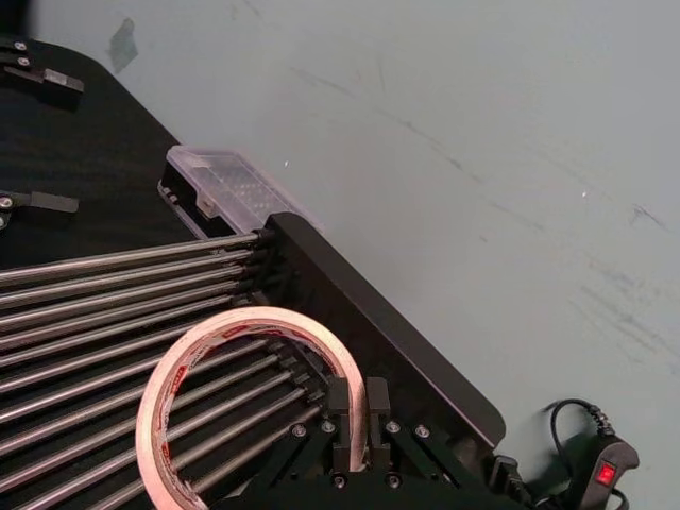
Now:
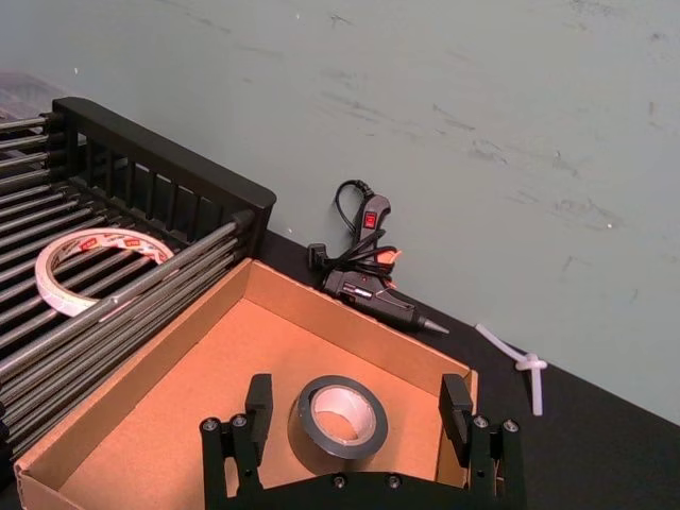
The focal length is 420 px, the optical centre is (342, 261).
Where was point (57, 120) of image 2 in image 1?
[267, 238]
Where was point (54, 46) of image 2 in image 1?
[275, 136]
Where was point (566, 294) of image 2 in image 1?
out of view
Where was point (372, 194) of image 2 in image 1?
[613, 436]
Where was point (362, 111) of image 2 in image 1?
[636, 329]
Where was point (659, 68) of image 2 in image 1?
out of view
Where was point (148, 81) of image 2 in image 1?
[359, 198]
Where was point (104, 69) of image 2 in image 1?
[316, 172]
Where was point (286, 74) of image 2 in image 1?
[538, 251]
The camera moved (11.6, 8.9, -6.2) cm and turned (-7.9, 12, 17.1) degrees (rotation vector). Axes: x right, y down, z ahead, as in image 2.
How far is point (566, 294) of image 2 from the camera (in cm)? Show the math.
Same point in image 1: out of view, so can't triangulate
Depth by eye ≈ 38.5 cm
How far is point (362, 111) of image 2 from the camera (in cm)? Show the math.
Same point in image 1: (636, 329)
Lens distortion: small
Corrected for the turn = (636, 329) rotated by (7.9, -12, -17.1) degrees = (519, 200)
Shift in x = 519 − 362 = 157 px
Pixels from centre = 519 − 342 = 177 px
Depth = (focal length × move right − pixels from centre × move ahead) ÷ shift = (420 × 11.6 − 177 × (-6.2)) ÷ 157 = (4872 − (-1097.4)) ÷ 157 = 5969.4 ÷ 157 = 38.0 cm
